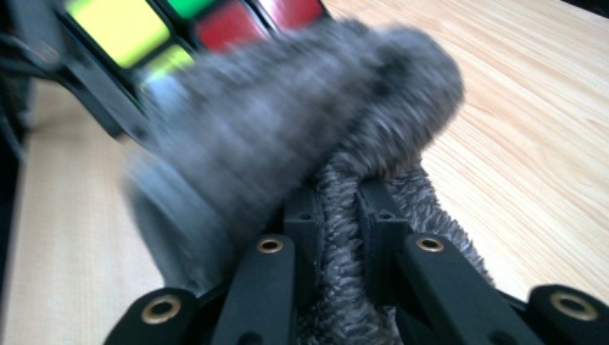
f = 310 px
The distance from the camera to the point at (187, 258) comes out to 78 mm.
The picture puts the point at (316, 245) at a depth of 76 mm.
In camera coordinates, the point at (15, 178) has a depth of 297 mm.
